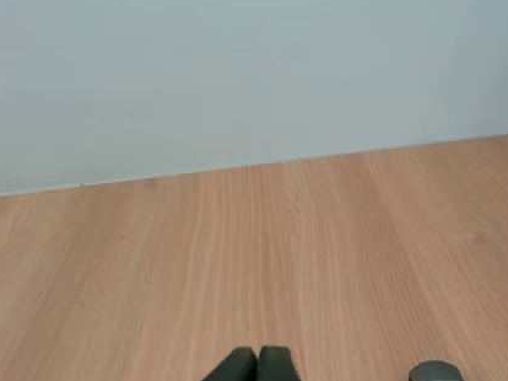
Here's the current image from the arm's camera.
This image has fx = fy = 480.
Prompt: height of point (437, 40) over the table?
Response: 10cm

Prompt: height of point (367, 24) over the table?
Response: 12cm

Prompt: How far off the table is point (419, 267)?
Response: 0cm

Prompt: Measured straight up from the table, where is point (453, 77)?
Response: 7cm

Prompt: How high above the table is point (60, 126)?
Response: 6cm

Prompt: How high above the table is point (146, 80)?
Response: 10cm

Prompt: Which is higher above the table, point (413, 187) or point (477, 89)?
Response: point (477, 89)

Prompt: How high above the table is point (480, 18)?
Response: 12cm

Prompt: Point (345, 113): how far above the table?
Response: 4cm

